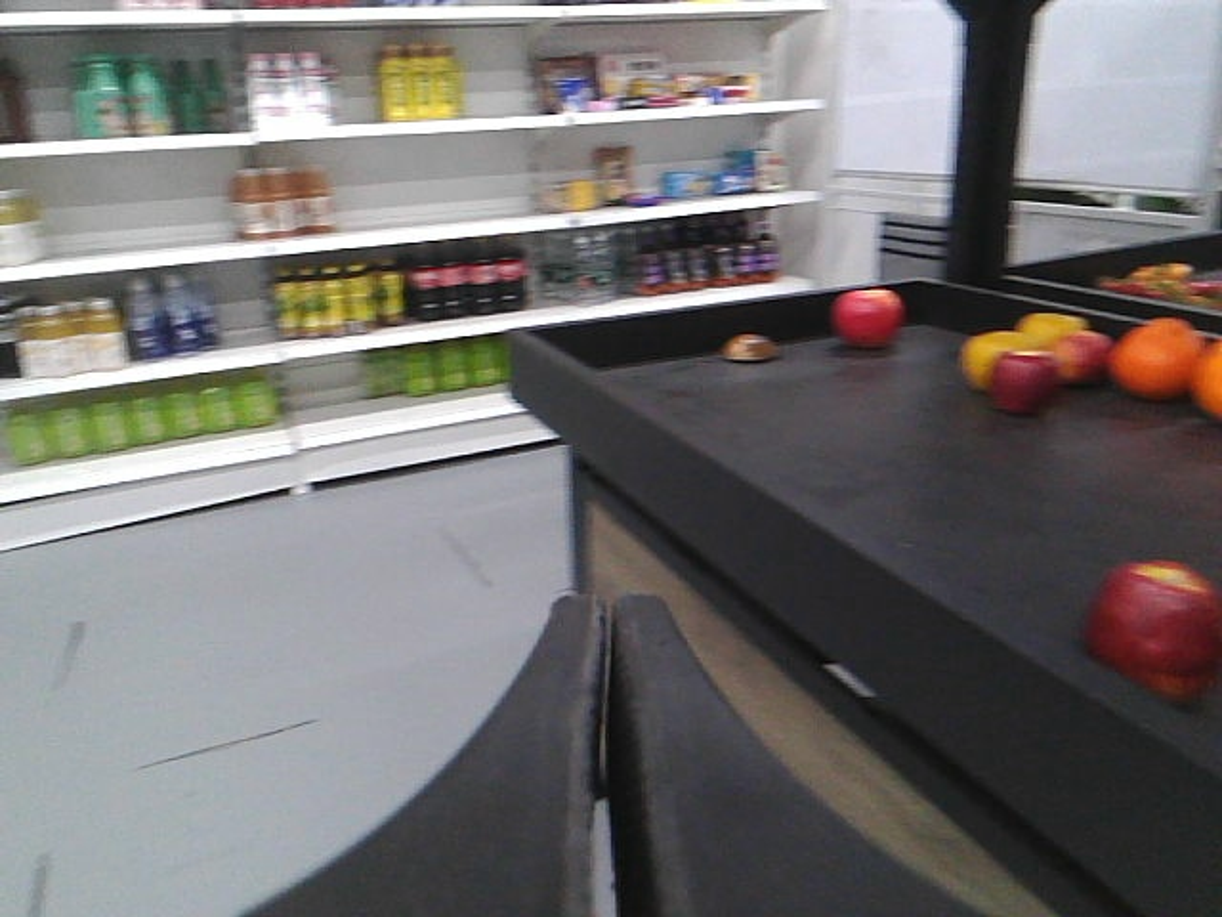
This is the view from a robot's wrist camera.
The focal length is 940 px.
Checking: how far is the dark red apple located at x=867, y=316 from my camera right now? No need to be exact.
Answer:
4 ft
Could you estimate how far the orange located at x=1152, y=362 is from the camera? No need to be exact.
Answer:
4 ft
